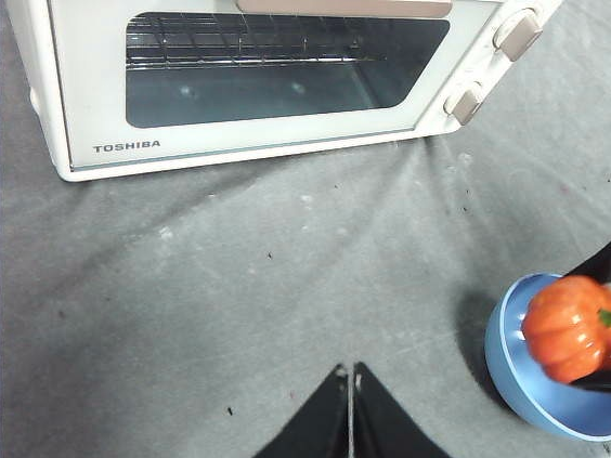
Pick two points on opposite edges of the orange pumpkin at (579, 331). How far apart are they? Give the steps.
Actual span ≈ 6.9 cm
Edge pixels: (564, 276), (591, 371)
Apparent span = √((591 - 564)² + (371 - 276)²) = 99 px
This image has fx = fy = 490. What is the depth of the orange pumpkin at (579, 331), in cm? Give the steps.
Distance = focal length × actual span / apparent span = 490 × 6.9 / 99 = 34.2 cm
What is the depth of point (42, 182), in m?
0.348
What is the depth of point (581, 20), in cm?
82.3
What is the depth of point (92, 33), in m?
0.241
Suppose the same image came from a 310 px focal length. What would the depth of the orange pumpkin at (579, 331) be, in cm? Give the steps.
Distance = focal length × actual span / apparent span = 310 × 6.9 / 99 = 21.6 cm
